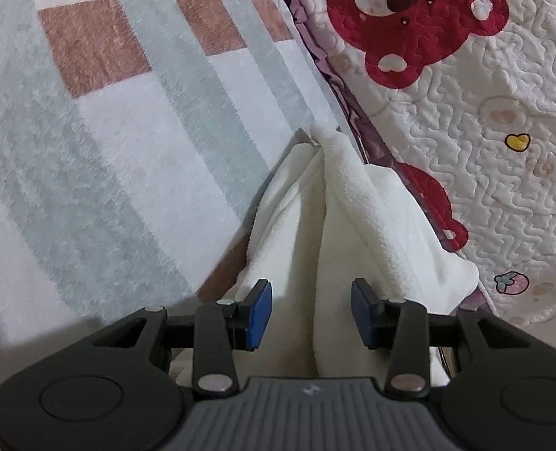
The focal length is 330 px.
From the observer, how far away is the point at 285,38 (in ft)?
1.205

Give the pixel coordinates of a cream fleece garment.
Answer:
[341,212]

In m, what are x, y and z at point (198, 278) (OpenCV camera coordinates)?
(-0.049, 0.032, 0.194)

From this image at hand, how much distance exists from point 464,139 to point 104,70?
18.67 inches

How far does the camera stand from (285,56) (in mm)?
357

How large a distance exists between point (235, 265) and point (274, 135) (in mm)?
138

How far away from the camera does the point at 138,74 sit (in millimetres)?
183

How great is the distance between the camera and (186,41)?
0.737 ft

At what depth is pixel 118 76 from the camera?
0.558 ft

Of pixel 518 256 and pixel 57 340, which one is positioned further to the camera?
pixel 518 256

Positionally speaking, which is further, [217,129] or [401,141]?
[401,141]

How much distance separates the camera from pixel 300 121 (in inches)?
13.72

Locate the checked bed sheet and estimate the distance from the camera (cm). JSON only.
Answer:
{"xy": [86, 116], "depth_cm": 15.0}

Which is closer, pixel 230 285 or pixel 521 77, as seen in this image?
pixel 230 285

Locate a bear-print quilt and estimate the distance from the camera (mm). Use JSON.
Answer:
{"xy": [504, 94], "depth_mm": 364}

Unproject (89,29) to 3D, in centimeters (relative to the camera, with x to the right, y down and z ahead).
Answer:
(-12.1, -11.9, 15.2)

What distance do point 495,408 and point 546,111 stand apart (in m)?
0.507

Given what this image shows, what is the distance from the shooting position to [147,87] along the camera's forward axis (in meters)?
0.189

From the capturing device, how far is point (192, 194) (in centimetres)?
20.7

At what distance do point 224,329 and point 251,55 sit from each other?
0.951 feet
